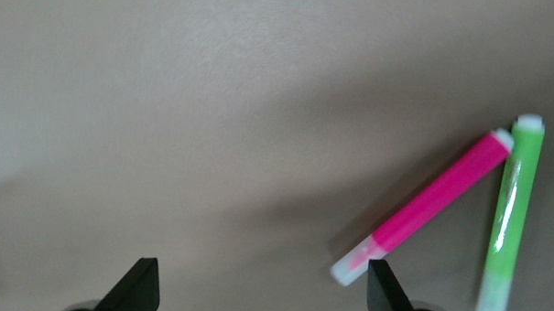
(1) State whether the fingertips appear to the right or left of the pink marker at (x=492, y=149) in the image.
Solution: left
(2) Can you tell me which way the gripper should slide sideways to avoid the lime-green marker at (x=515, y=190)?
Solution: left
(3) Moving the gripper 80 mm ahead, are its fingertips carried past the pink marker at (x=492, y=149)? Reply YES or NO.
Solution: YES
